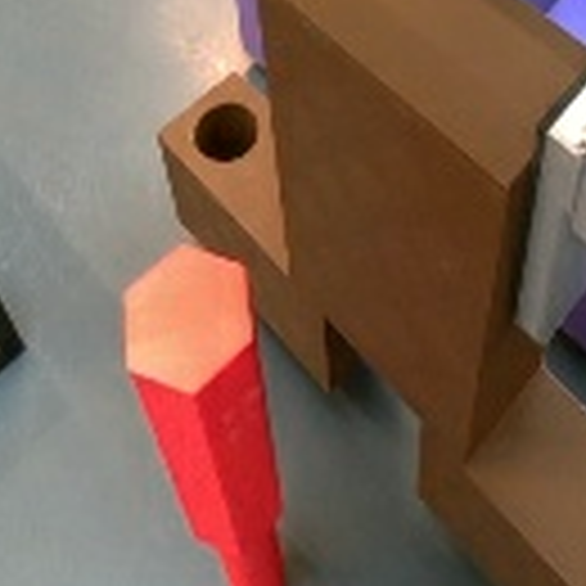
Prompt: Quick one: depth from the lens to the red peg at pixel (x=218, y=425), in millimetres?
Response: 121 mm

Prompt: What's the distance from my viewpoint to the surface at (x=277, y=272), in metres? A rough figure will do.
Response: 0.20 m

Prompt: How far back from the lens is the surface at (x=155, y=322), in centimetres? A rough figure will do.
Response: 12 cm

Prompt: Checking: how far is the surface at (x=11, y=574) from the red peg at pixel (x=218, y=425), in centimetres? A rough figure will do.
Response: 12 cm

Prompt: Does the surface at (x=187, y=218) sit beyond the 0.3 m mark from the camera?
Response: no

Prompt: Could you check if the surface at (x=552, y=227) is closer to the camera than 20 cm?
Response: yes

